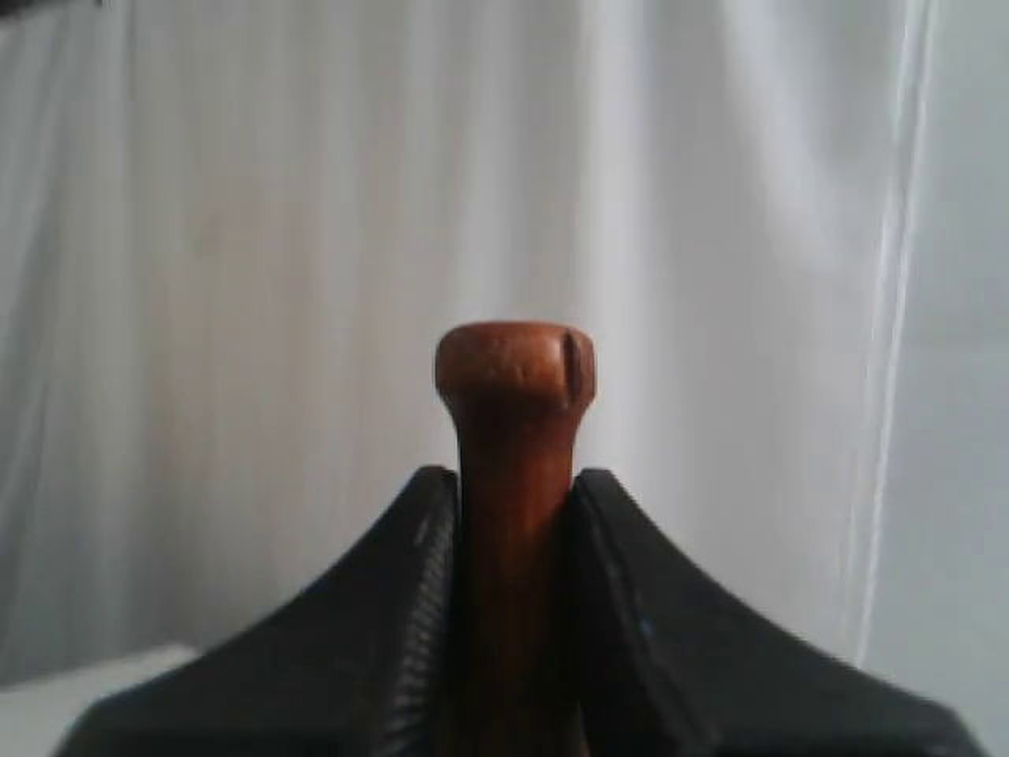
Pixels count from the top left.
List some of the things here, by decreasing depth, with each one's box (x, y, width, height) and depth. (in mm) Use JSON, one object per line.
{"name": "white curtain", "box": [0, 0, 935, 680], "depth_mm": 1048}
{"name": "white curtain", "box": [866, 0, 143, 755], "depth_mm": 568}

